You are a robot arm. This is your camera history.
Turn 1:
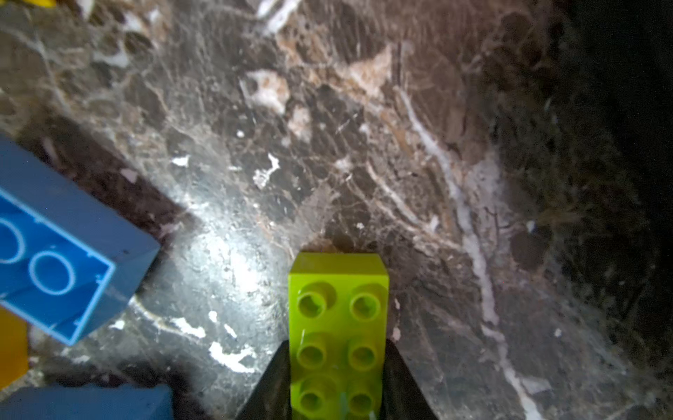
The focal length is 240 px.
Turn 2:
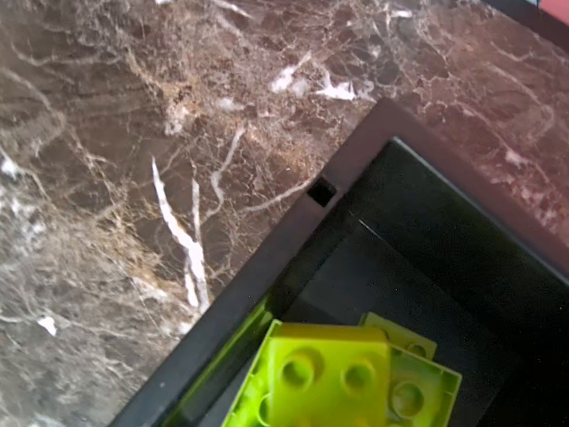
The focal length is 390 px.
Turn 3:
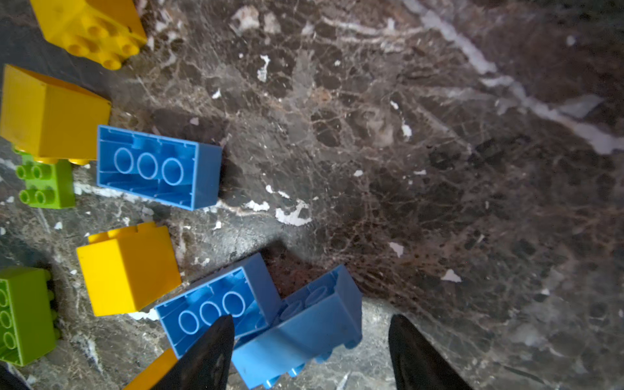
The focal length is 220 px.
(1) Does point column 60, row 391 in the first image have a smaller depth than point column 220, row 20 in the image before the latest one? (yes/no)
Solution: yes
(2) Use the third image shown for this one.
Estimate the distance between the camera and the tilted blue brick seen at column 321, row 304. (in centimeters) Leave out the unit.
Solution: 9.1
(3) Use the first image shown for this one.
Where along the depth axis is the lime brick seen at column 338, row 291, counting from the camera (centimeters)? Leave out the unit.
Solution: 7.2
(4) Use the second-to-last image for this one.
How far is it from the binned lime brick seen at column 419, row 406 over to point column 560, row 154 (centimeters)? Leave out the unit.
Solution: 14.8
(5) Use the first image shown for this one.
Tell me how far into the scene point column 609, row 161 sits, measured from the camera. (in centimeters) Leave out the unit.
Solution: 8.4
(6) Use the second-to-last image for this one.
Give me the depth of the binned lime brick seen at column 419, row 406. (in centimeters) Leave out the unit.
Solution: 13.0
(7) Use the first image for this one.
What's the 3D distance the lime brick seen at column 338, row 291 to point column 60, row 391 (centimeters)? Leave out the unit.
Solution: 12.5
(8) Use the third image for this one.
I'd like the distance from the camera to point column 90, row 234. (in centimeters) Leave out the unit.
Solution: 16.2
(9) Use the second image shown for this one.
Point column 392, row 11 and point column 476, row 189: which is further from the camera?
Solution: point column 392, row 11
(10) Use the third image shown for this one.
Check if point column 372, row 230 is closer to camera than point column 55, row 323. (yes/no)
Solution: yes
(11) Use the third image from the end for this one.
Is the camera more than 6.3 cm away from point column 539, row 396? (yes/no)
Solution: yes
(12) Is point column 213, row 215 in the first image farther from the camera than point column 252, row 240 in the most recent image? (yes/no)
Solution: no
